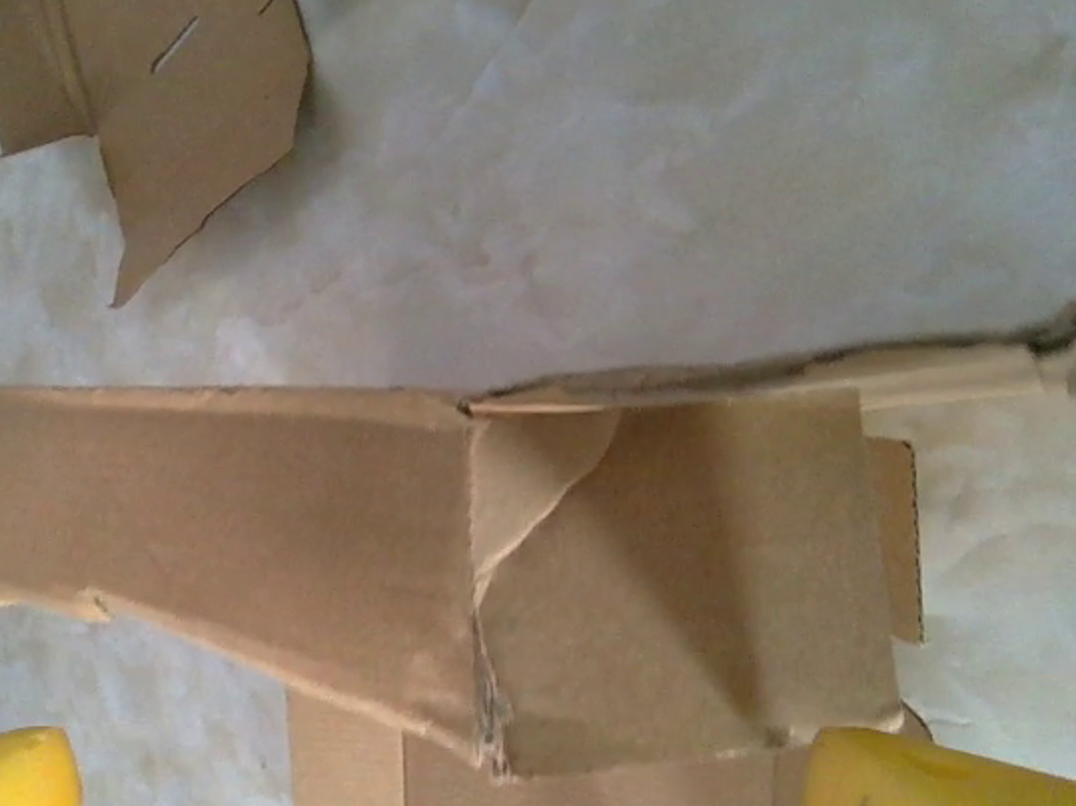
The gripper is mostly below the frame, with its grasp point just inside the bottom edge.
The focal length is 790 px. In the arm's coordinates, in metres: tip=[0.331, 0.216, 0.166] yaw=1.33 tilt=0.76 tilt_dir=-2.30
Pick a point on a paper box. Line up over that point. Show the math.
Paper box: at (545, 591)
Spot straight below the gripper: (498, 734)
Error right in the image ≈ 0.001 m
Error up in the image ≈ 0.017 m
Image right, in the arm's axes = (cos(yaw), sin(yaw)) = (cos(1.33), sin(1.33)) = (0.238, 0.971)
Image up, in the arm's axes = (-sin(yaw), cos(yaw)) = (-0.971, 0.238)
Move = error right × image right + error up × image up = 0.001 × (0.238, 0.971) + 0.017 × (-0.971, 0.238) = (-0.016, 0.005) m
Target = tip + move = (0.331, 0.216) + (-0.016, 0.005) = (0.315, 0.221) m
Distance to move = √((-0.016)² + 0.005²) = 0.017 m
Lined up before moving (within 0.02 m)? 0.017 < 0.02, so yes
